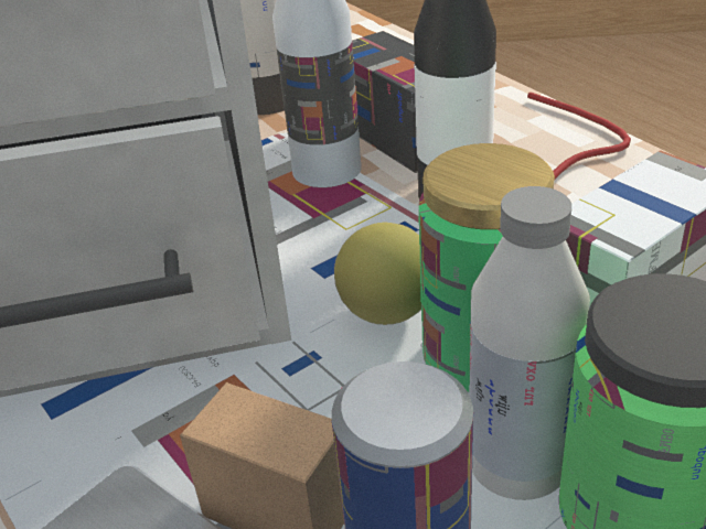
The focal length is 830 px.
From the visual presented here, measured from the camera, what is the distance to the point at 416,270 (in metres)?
0.513

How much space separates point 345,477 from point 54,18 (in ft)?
0.818

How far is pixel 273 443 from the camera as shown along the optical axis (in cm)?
39.0

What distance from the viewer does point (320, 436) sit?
391mm

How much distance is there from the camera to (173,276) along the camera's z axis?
44.9cm

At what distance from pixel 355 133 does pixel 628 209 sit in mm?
262

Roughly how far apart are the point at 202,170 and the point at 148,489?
0.563ft

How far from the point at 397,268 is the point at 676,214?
17.1 cm

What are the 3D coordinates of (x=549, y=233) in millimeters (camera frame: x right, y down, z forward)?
(82, -13, 346)

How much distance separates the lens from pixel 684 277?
0.366 m

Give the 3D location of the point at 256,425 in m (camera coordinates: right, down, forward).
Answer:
(-0.046, 0.078, 0.400)

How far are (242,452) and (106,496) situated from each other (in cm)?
9.8

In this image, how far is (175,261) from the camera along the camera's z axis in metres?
0.465

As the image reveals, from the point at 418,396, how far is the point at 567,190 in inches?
16.14

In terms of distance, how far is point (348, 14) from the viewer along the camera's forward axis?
0.636 metres

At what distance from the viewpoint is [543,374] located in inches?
14.85

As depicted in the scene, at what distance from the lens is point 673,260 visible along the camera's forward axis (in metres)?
0.501

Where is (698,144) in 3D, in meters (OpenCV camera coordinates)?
(1.035, -0.358, 2.467)
